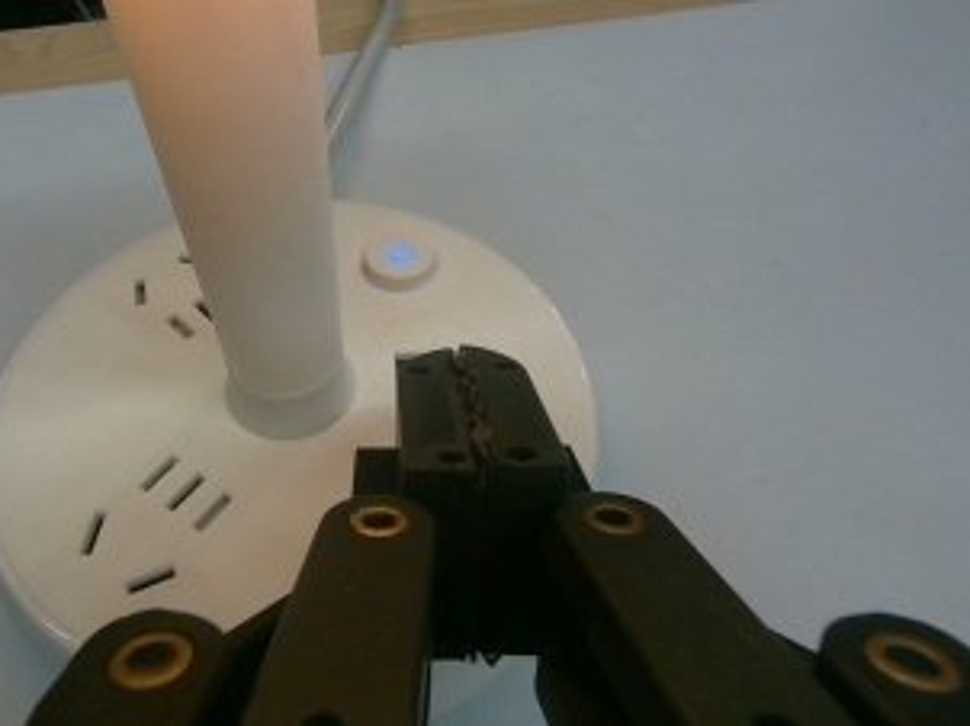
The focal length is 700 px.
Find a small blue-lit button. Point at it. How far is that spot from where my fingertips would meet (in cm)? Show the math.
Where the fingertips would meet: pixel (448, 432), depth ≈ 11.4 cm
Small blue-lit button: pixel (399, 258), depth ≈ 15.0 cm
Ahead = object depth − fingertip depth = 15.0 − 11.4 = 3.6 cm
Right of the fingertips ≈ -0.7 cm
Down from the fingertips ≈ -3.5 cm
Distance = √(ahead² + right² + down²) = √(3.6² + (-0.7)² + (-3.5)²) = 5.1 cm
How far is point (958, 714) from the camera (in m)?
0.05
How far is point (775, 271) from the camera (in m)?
0.19
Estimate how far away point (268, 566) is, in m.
0.11
